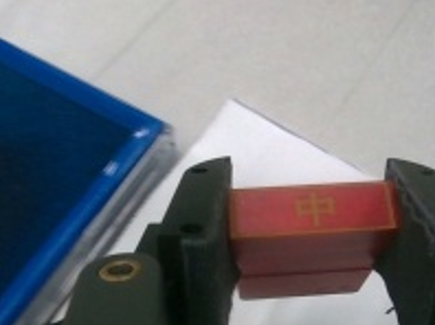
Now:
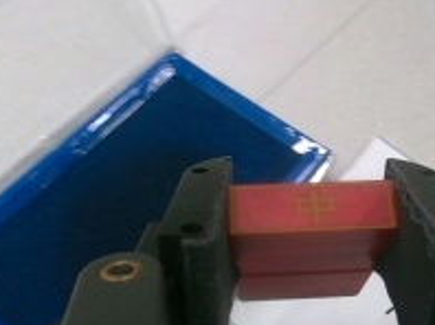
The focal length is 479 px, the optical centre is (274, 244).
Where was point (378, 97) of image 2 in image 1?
[235, 55]
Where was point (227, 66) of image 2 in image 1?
[60, 40]
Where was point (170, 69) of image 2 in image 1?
out of view
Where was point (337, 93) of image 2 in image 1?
[187, 55]
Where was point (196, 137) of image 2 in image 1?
[10, 125]
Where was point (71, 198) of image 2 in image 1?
out of view
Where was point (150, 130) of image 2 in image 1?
out of view
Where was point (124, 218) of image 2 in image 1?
out of view
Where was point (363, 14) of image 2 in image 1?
out of view
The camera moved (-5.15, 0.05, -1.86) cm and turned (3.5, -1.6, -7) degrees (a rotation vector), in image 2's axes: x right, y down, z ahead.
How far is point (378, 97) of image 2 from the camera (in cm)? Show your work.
In image 1: (235, 55)
Lens distortion: small
Without the rotation = (235, 55) rotated by (-3.5, 1.6, 7) degrees = (270, 86)
Disparity in x = 270 - 378 = -108 px
Pixels from centre = 270 - 274 = -4 px
Depth = (focal length * move right - pixels from centre * move ahead) / disparity = (479 * (-5.15) - (-4) * (-1.86)) / (-108) = (-2466.85 - 7.44) / (-108) = -2474.29 / (-108) = 22.9 cm
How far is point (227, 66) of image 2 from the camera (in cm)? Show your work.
In image 1: (60, 40)
Lens distortion: small
Without the rotation = (60, 40) rotated by (-3.5, 1.6, 7) degrees = (105, 53)
Disparity in x = 105 - 227 = -122 px
Pixels from centre = 105 - 274 = -169 px
Depth = (focal length * move right - pixels from centre * move ahead) / disparity = (479 * (-5.15) - (-169) * (-1.86)) / (-122) = (-2466.85 - 314.34) / (-122) = -2781.19 / (-122) = 22.8 cm
